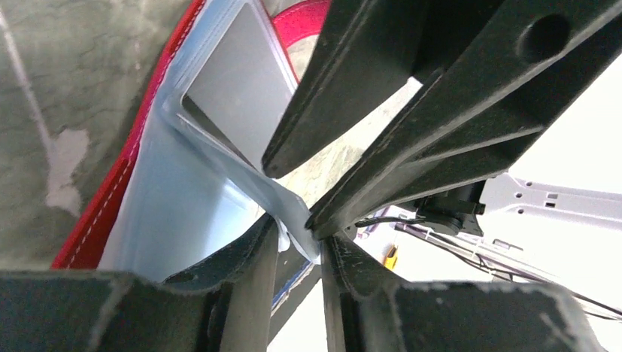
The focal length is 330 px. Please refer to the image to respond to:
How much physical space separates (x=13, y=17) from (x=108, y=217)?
0.071 meters

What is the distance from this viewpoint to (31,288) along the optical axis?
33 mm

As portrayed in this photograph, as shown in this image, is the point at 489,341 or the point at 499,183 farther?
the point at 499,183

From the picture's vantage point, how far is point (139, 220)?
5.49 inches

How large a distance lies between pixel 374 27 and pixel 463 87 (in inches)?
1.41

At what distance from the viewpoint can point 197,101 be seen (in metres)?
0.149

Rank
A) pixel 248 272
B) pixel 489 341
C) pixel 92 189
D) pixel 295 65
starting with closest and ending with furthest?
pixel 489 341 → pixel 248 272 → pixel 92 189 → pixel 295 65

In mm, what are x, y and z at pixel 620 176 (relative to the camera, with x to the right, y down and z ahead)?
(537, 1, 554)

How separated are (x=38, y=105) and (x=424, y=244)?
1025 mm

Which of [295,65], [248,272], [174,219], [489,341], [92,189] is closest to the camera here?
[489,341]

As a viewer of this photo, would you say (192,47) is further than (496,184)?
No

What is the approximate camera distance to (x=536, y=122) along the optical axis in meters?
0.101

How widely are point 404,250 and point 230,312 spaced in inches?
41.19

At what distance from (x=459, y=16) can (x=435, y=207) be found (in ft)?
1.055

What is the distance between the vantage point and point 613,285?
0.620 meters

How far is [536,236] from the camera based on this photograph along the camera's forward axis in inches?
27.07

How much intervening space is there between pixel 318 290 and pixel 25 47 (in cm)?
37.1

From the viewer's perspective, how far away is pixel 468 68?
0.076 m

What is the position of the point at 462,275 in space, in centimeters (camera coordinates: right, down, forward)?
(47.2, 31.1, 100.1)

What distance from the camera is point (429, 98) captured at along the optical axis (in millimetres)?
82

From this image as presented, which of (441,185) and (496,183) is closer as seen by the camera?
(441,185)

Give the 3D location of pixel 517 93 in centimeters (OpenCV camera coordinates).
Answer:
(6.5, -2.6, 10.1)

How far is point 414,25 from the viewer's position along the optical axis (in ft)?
0.376
